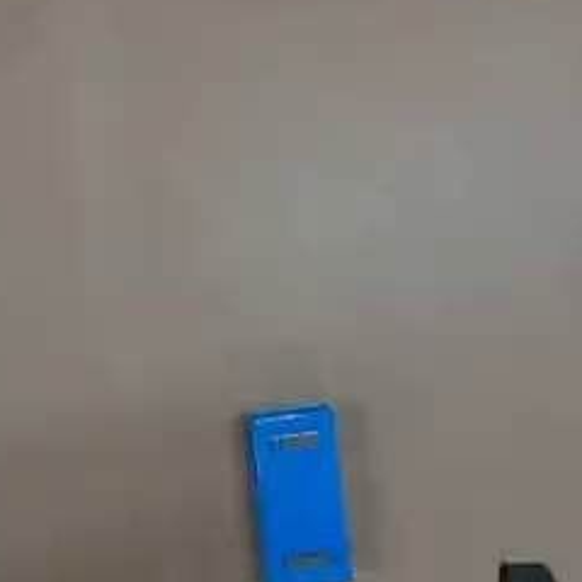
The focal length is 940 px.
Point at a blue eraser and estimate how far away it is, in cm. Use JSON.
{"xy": [297, 469], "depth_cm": 56.9}
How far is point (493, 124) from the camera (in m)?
0.618
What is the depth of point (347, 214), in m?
0.613
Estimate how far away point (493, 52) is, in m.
0.621
